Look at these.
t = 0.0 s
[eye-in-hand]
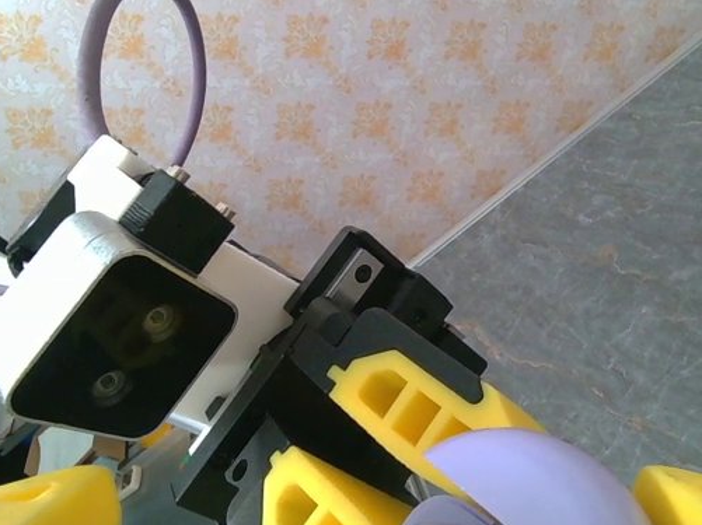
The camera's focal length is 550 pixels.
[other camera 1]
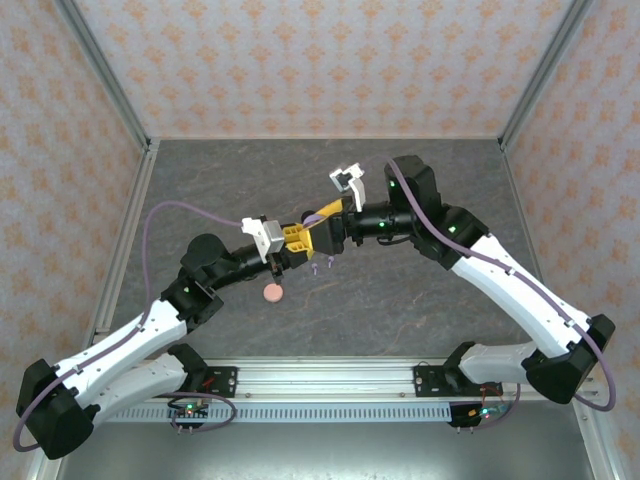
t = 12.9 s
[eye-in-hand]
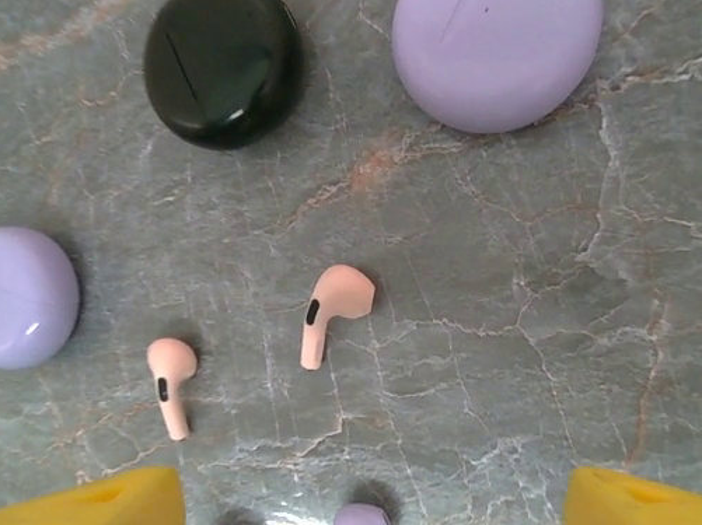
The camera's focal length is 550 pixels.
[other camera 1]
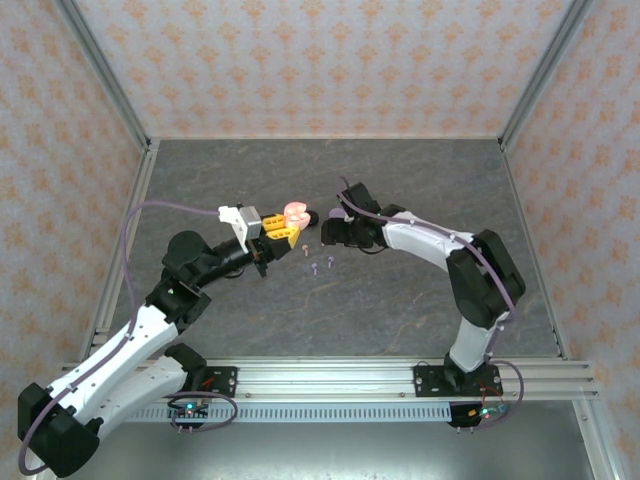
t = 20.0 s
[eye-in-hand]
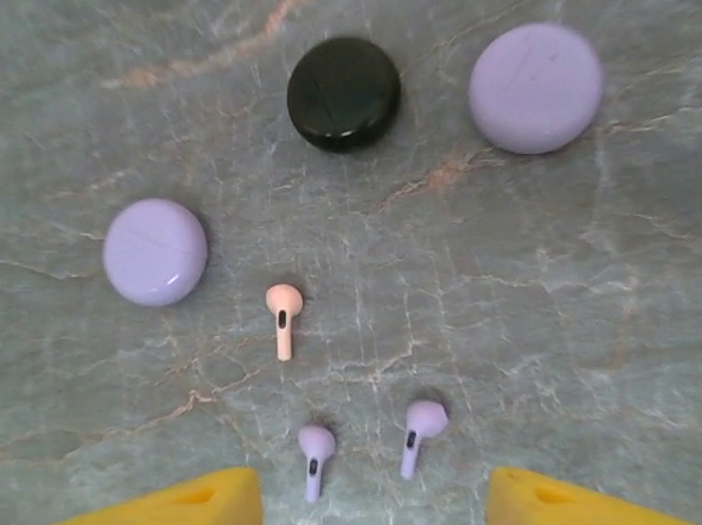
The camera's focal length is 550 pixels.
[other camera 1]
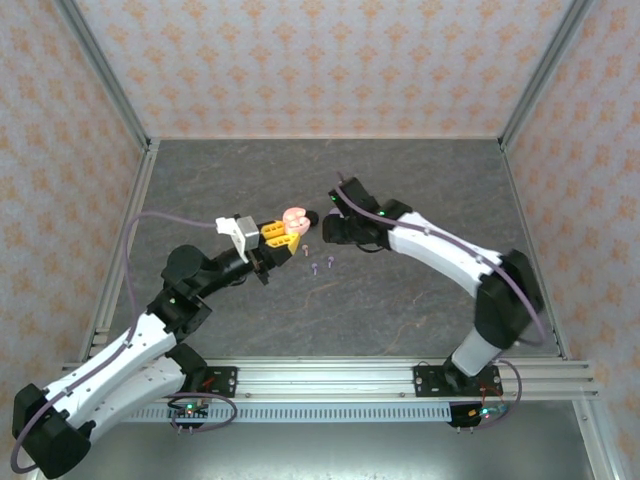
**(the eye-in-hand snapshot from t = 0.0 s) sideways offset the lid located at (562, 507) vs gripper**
right 2.8cm

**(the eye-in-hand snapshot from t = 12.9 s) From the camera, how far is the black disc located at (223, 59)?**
15.0cm

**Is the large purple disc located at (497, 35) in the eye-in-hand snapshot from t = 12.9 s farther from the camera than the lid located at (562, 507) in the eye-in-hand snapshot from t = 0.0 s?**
yes

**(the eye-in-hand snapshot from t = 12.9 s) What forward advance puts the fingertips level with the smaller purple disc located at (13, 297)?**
9.0cm

